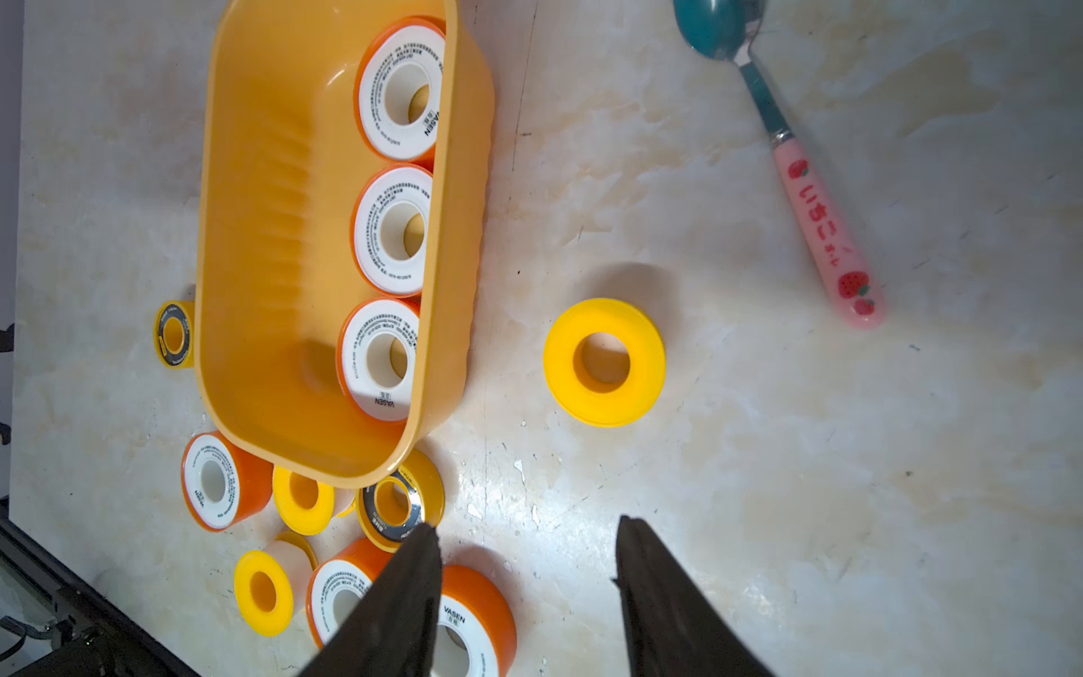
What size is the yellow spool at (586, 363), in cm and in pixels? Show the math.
True size ≈ 5.7 cm
Endpoints: (544, 363), (665, 363)
Apparent size = 665 − 544 = 121 px
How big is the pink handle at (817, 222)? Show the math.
True size ≈ 8.2 cm
Endpoints: (777, 146), (873, 327)
Apparent size = √((873 − 777)² + (327 − 146)²) = 205 px
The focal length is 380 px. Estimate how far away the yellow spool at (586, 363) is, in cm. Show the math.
Depth = focal length × true size / apparent size = 380 × 5.7 / 121 = 17.9 cm
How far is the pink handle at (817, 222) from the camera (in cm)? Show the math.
Depth = focal length × true size / apparent size = 380 × 8.2 / 205 = 15.2 cm
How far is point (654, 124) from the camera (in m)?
0.195
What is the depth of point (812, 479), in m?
0.175
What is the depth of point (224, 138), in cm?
23.2
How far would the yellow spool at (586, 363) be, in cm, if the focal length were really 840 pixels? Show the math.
Depth = focal length × true size / apparent size = 840 × 5.7 / 121 = 39.6 cm
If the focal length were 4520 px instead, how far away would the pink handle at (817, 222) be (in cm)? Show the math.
Depth = focal length × true size / apparent size = 4520 × 8.2 / 205 = 180.8 cm
